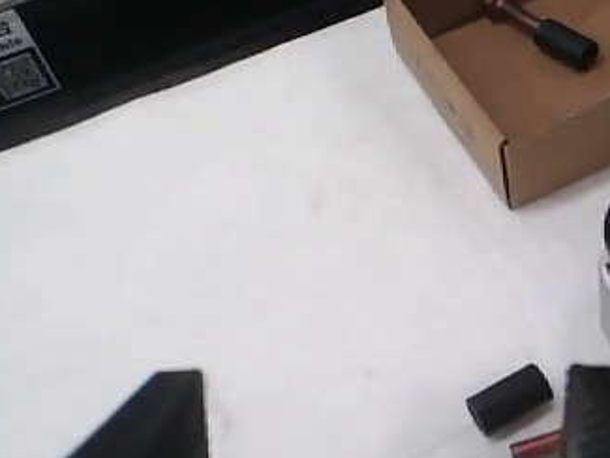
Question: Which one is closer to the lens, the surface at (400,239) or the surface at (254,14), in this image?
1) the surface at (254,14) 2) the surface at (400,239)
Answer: 2

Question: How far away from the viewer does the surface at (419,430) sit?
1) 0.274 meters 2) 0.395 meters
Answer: 2

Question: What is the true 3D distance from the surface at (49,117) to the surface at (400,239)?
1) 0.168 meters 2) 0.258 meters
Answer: 2

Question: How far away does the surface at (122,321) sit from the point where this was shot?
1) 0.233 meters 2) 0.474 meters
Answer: 2

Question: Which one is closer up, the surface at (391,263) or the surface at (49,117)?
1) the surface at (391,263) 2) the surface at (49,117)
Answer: 1

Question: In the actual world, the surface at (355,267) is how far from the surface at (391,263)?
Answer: 0.018 meters.

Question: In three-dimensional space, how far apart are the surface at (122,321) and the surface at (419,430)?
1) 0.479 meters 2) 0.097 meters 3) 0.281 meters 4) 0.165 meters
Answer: 4

